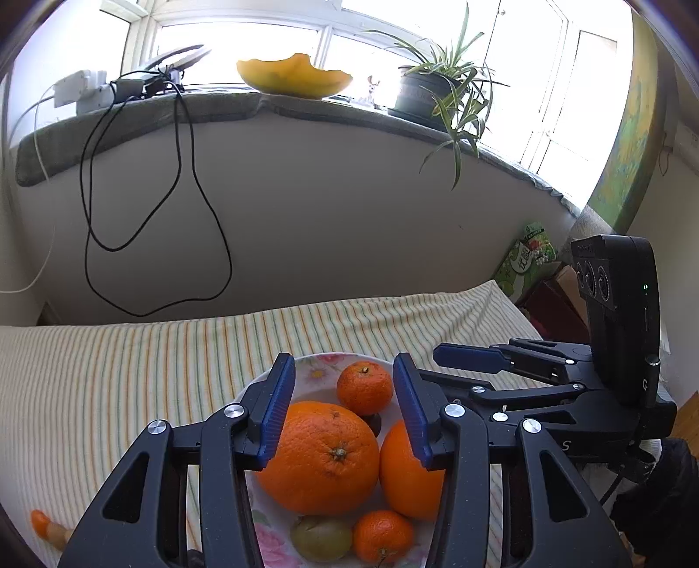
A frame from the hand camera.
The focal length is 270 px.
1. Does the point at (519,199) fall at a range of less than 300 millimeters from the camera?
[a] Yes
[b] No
b
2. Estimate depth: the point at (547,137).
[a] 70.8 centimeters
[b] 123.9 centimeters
b
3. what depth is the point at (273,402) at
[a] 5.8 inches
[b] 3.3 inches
b
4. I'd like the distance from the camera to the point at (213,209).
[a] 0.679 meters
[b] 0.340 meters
b
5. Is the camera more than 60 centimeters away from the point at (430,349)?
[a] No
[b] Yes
a
